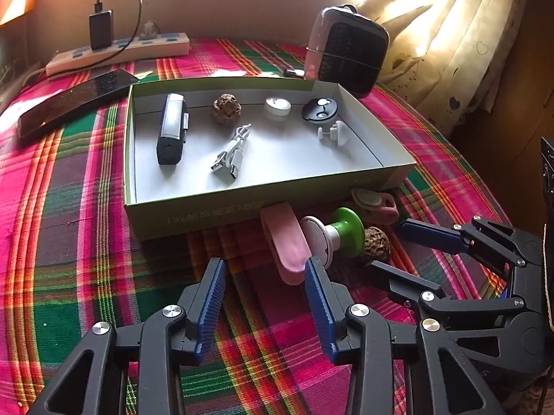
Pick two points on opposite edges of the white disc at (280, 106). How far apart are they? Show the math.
Actual size ~ 2.5 cm
Edge pixels: (265, 105), (290, 108)
Size in pixels = sqrt((290 - 265)**2 + (108 - 105)**2) = 25 px
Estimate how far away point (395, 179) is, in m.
0.203
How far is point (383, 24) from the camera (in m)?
0.421
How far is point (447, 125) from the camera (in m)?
0.716
